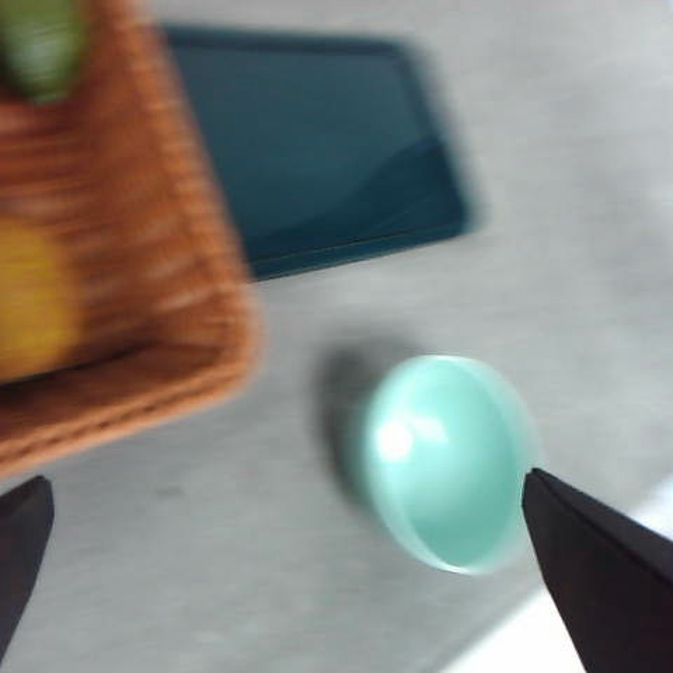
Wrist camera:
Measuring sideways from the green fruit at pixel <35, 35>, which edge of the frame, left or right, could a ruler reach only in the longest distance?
Right

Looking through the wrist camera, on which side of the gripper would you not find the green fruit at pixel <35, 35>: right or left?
Right

